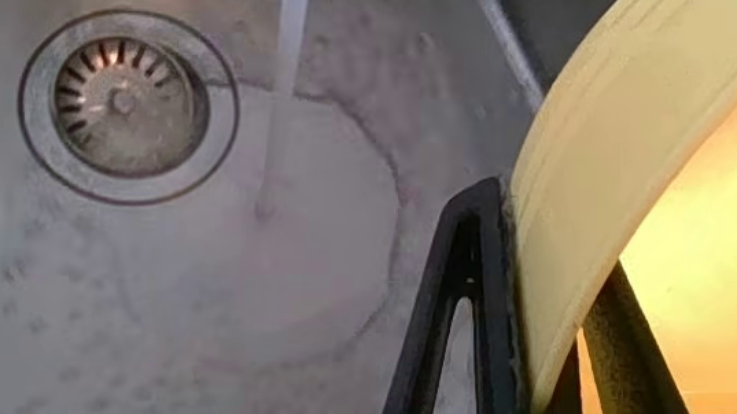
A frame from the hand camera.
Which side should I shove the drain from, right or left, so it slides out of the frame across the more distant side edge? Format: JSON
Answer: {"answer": "left"}
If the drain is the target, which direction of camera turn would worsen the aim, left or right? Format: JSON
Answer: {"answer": "right"}
